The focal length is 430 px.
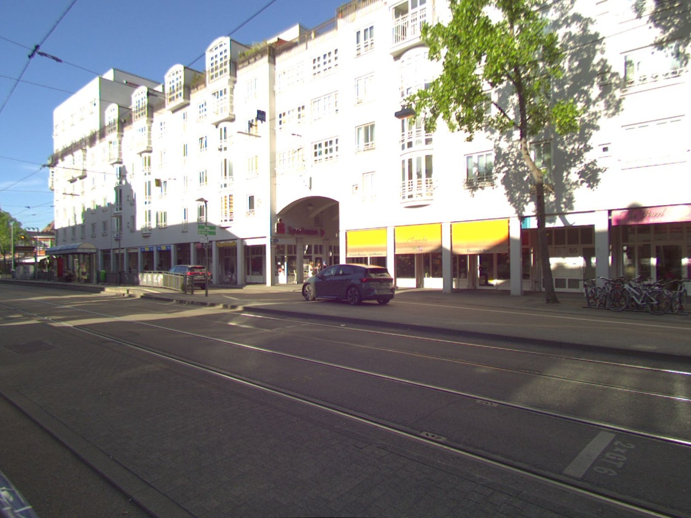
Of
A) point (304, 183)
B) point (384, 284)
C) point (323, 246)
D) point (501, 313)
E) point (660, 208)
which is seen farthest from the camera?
point (323, 246)

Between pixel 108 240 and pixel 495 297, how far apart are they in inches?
1708

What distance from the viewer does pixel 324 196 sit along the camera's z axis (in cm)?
2741

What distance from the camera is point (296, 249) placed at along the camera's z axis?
3220 cm

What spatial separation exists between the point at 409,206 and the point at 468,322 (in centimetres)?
1259

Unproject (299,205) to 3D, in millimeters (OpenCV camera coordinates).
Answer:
(-3502, -3879, 32190)

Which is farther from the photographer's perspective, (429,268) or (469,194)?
(429,268)

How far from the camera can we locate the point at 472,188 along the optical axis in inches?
812

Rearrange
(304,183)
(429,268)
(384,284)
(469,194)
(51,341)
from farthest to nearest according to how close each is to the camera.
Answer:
1. (304,183)
2. (429,268)
3. (469,194)
4. (384,284)
5. (51,341)

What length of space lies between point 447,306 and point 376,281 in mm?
3284

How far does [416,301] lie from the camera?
64.3 ft

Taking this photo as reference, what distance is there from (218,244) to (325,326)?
81.8 feet

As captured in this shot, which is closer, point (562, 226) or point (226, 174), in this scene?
point (562, 226)

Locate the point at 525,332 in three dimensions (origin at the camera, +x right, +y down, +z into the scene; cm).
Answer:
(372, 147, 908)

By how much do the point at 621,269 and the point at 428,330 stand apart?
14215 mm

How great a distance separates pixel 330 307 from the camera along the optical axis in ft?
49.7

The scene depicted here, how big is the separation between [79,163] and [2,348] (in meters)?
52.8

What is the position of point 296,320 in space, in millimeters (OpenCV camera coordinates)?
(-1459, 1747, 12648)

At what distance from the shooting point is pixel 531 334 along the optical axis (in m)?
8.68

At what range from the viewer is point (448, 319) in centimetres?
1154

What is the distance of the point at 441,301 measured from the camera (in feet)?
61.9

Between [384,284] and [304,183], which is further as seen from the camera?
[304,183]

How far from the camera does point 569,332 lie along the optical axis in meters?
9.31
